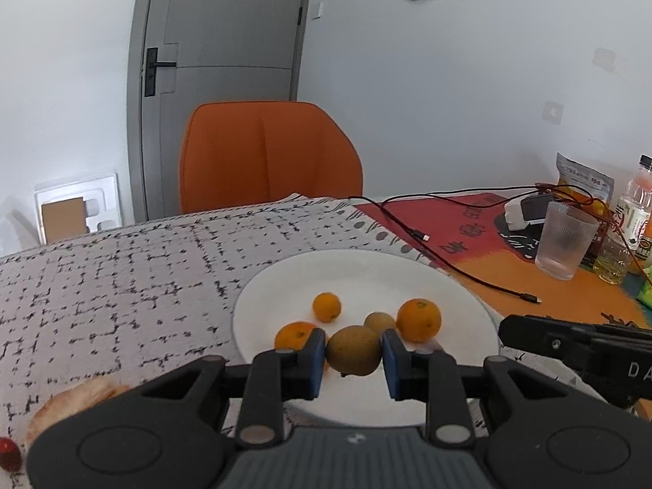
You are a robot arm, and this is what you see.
true width of the small orange located at 417,317 (metres):
0.037
depth at the plate located at 367,280 (metres):
0.326
front-most of the yellow-green round fruit located at 355,347, the small orange located at 417,317:
yellow-green round fruit
